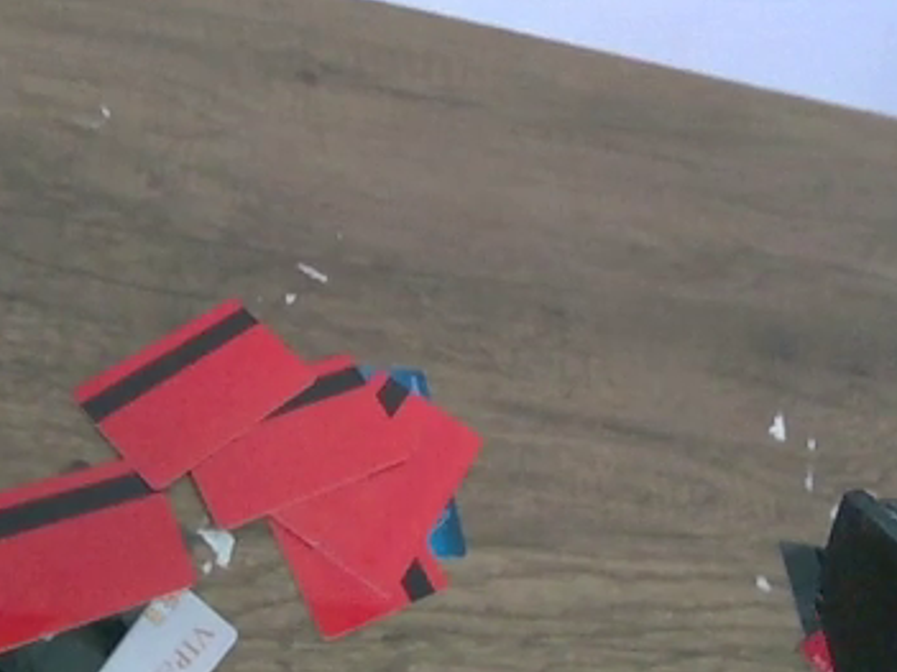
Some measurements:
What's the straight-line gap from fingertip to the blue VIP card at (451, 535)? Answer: Around 31.0 cm, I'd say.
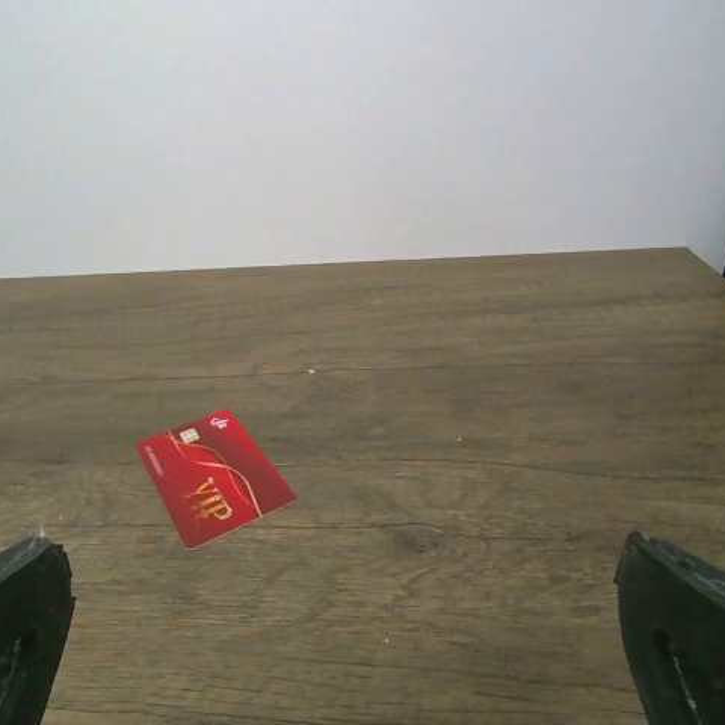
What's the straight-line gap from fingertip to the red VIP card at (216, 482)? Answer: Around 20.1 cm, I'd say.
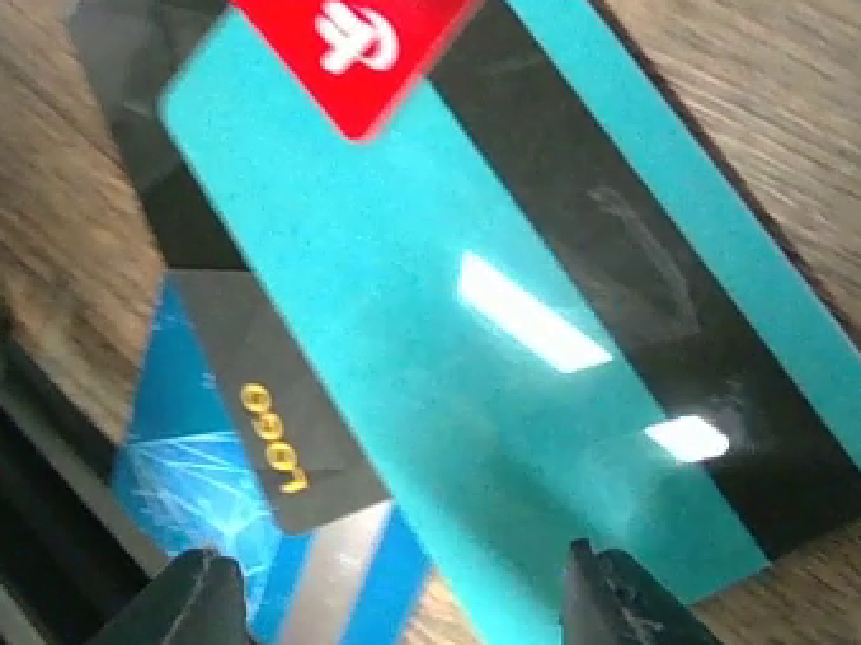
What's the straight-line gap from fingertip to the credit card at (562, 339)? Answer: Around 3.2 cm, I'd say.
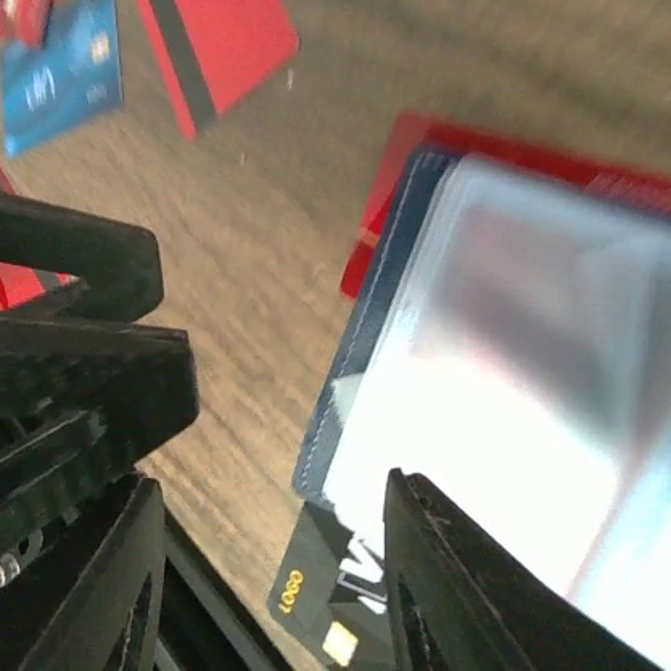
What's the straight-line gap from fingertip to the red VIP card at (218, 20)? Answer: Around 17.1 cm, I'd say.
